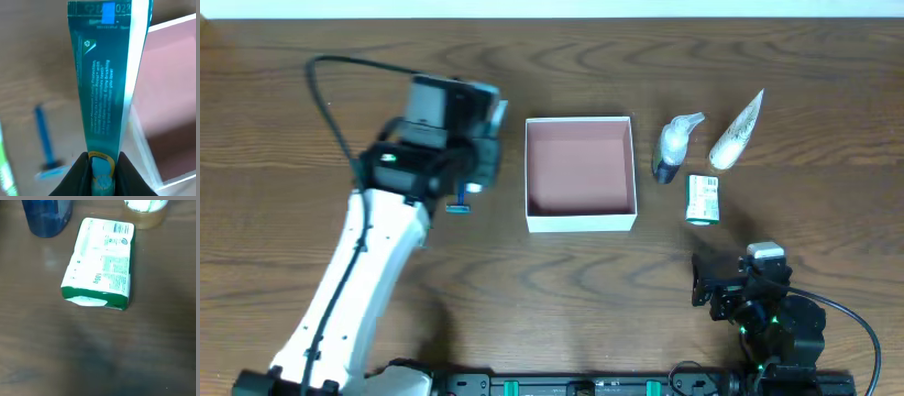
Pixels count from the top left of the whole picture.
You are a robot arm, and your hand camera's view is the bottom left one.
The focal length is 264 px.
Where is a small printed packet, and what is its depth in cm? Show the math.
Position in the image: (100, 262)
Edges: (70, 260), (131, 266)
Size in pixels = √((131 - 70)² + (266 - 260)²) = 61 px
Real size ≈ 5.3 cm
Depth = focal length · real size / size in pixels = 264 · 5.3 / 61 = 22.9 cm
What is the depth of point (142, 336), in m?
0.214
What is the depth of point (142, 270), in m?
0.254
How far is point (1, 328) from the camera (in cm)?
22.8
